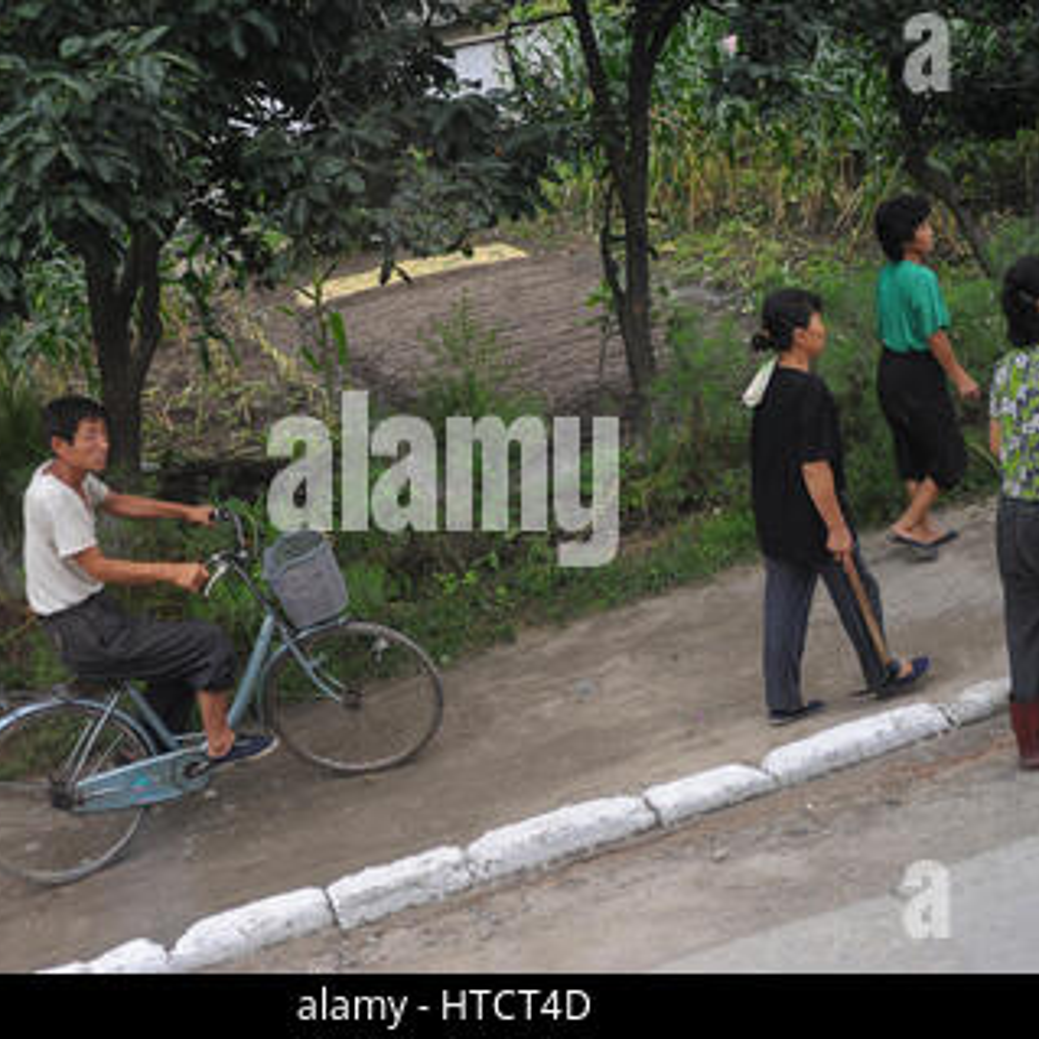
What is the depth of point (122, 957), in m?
5.50
